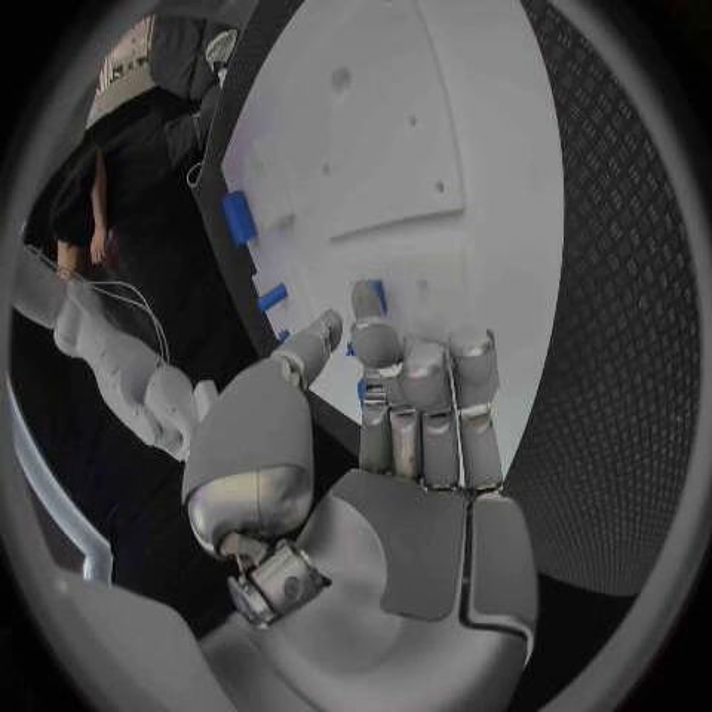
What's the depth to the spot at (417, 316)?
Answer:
13.2 centimeters
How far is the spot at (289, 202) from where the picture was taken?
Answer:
16.6 centimeters
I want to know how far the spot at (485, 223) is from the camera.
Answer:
8.2 centimeters
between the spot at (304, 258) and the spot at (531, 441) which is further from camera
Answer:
the spot at (304, 258)
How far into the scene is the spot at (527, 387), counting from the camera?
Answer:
10.4 centimeters
